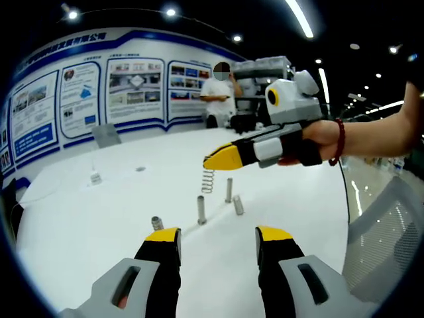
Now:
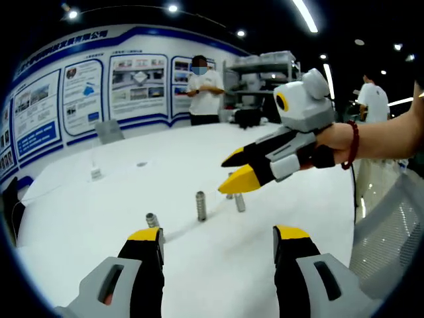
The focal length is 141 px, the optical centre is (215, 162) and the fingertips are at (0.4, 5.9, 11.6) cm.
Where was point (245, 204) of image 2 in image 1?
[243, 207]
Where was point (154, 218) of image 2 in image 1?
[159, 221]
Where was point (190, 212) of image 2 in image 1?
[191, 215]
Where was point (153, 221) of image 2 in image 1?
[158, 224]
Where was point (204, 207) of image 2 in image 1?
[204, 210]
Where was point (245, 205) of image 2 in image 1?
[243, 208]
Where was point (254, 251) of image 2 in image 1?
[253, 251]
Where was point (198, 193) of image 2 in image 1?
[199, 197]
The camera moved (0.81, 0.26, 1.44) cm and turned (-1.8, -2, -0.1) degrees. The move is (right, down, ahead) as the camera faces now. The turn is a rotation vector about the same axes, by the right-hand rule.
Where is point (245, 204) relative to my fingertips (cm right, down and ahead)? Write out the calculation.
Same point in image 1: (243, 207)
Lens distortion: small
With the camera's turn undone = (243, 207) rotated by (1.8, 2, 0.1) degrees = (248, 203)
Shift in x = 248 - 245 = 3 px, too small to triangulate
Depth by eye ≈ 27.1 cm
Right of the camera ≈ 6.0 cm
Down from the camera ≈ 8.6 cm
Offset = (right, down, depth) - fingertips = (6.0, 8.6, 27.1) - (0.4, 5.9, 11.6) = (5.6, 2.7, 15.5) cm
Is that point where the fingertips would close? no
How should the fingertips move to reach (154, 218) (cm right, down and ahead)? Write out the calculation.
Same point in image 1: (159, 221)
Lens distortion: significant, but it mostly cancels in the depth
With the camera's turn undone = (159, 221) rotated by (1.8, 2, 0.1) degrees = (165, 215)
Shift in x = 165 - 154 = 11 px
Pixels from centre = 165 - 215 = -50 px
Depth = (focal length · move right - pixels from centre · move ahead) / shift = (141 · 0.81 - (-50) · 1.44) / 11 = (114.21 - (-72)) / 11 = 186.21 / 11 = 16.9 cm
Right of the camera ≈ -8.3 cm
Down from the camera ≈ 7.7 cm
Offset = (right, down, depth) - fingertips = (-8.3, 7.7, 16.9) - (0.4, 5.9, 11.6) = (-8.7, 1.8, 5.3) cm
Is that point where the fingertips would close? no
